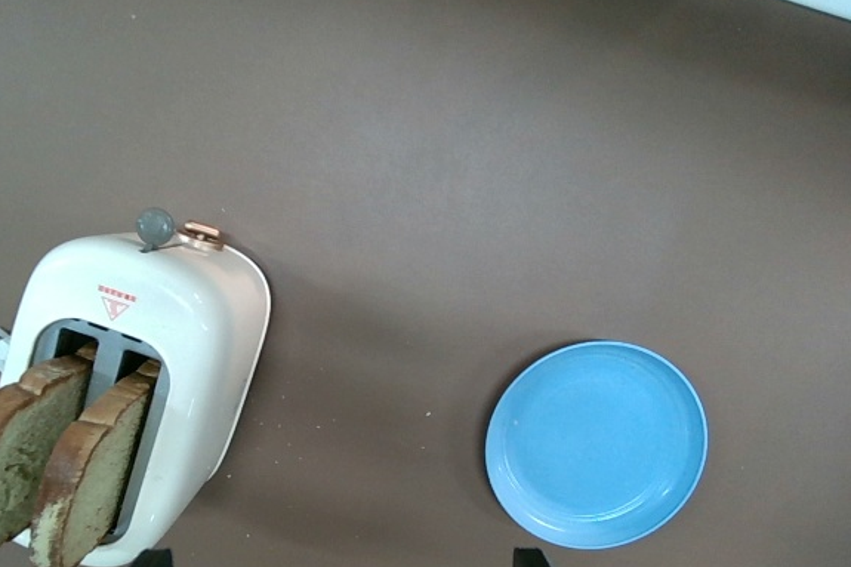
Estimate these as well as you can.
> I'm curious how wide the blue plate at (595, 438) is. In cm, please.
19.9 cm
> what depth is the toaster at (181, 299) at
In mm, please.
353 mm
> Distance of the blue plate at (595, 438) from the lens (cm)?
53.4 cm
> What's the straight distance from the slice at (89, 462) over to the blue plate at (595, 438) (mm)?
424 mm
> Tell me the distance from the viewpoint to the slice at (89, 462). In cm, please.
30.7 cm
